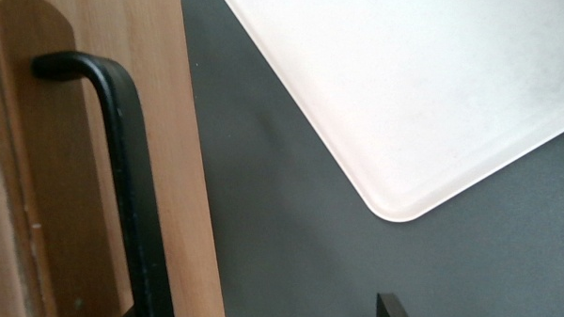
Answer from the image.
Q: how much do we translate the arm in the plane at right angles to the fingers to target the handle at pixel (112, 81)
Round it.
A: 5 centimetres left, 9 centimetres up
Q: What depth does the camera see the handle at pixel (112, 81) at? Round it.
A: Around 12 centimetres
